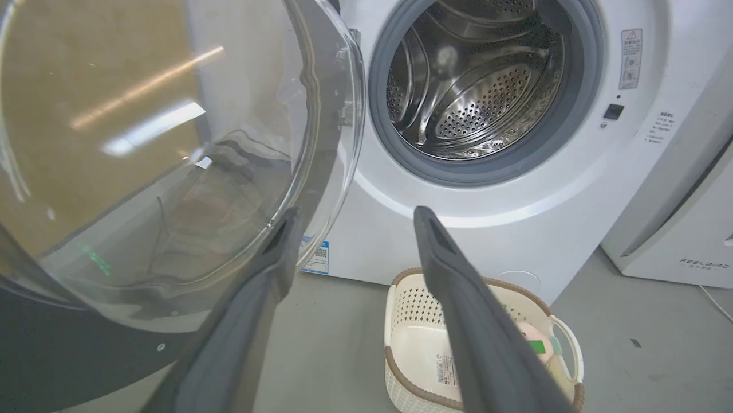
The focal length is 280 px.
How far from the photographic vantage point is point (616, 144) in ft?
1.389

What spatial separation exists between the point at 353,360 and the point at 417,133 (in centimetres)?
45.1

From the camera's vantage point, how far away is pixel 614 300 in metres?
0.709

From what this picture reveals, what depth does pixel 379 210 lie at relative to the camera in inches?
21.41

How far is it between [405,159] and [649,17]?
1.242 feet

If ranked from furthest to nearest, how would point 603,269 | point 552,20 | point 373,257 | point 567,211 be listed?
point 603,269
point 373,257
point 567,211
point 552,20

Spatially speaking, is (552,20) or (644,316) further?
(644,316)

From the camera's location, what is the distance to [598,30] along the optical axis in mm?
353

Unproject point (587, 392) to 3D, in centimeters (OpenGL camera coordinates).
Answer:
(44.2, -37.9, -51.7)

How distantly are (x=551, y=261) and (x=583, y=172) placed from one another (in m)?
0.196

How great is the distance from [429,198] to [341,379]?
0.375 meters

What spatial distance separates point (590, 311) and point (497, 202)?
45.2 cm

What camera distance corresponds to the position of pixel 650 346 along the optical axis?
601 millimetres

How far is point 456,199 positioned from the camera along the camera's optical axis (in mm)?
525

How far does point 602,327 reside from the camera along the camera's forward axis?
0.641 meters

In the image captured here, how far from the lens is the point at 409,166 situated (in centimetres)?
50.4

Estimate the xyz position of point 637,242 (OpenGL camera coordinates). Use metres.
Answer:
(0.764, -0.124, -0.739)

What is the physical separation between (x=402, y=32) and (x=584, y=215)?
1.454 ft

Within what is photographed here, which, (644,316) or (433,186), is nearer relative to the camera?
(433,186)

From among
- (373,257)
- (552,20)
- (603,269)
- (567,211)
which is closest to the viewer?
(552,20)

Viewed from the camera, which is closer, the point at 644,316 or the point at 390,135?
the point at 390,135

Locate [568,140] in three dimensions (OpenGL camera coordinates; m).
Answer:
(0.333, 0.093, -0.439)

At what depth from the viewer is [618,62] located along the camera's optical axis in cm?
36.9
